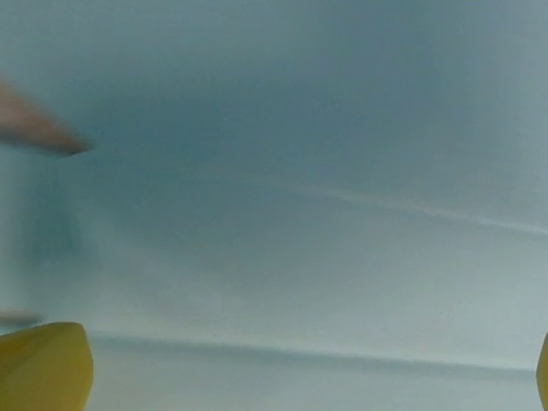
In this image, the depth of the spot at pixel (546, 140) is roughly 14.4 cm.
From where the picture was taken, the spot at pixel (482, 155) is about 13.9 cm away.
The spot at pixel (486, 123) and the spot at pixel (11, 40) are 11.8 cm apart.
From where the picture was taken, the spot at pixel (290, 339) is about 12.9 cm away.
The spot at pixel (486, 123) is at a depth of 13.8 cm.
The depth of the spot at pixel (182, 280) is 12.2 cm.
